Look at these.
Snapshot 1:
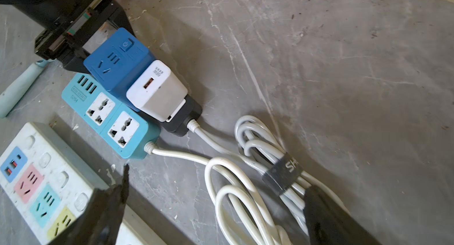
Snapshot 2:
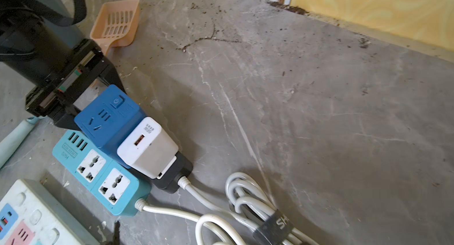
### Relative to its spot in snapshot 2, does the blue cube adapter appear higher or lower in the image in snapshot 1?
higher

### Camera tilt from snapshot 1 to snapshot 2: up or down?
up

